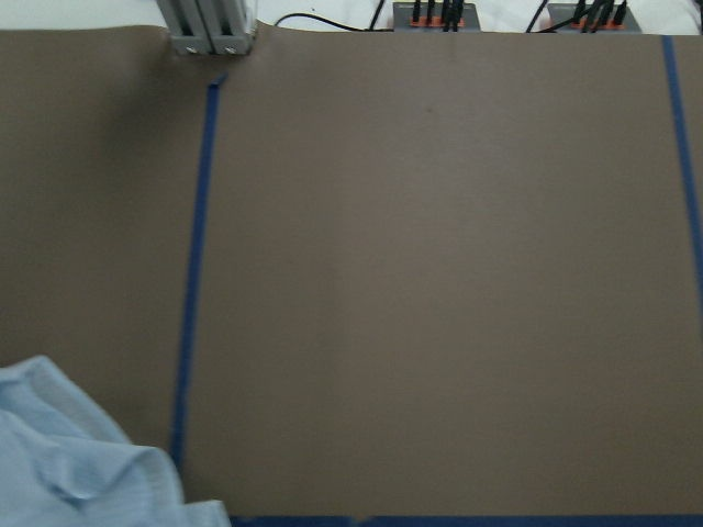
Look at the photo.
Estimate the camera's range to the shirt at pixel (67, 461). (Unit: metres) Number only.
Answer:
0.348
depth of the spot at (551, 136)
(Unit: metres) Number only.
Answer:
0.429
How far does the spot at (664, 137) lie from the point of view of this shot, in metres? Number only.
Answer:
0.430
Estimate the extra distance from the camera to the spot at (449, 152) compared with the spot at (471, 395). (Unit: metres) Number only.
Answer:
0.056
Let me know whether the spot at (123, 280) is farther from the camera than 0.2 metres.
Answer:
Yes
